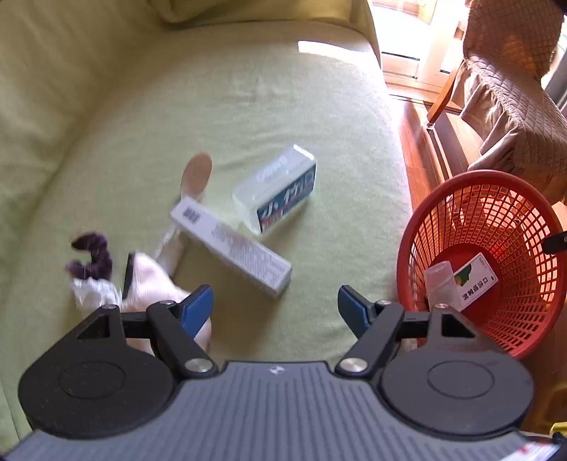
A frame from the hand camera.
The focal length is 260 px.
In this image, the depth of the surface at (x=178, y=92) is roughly 39 cm.
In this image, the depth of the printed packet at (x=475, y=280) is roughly 31 cm.
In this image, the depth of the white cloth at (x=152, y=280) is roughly 19 cm.
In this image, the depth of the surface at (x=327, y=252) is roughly 28 cm.
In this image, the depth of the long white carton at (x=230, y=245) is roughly 23 cm.
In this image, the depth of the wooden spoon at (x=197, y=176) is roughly 29 cm.
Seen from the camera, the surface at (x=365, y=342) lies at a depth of 7 cm.
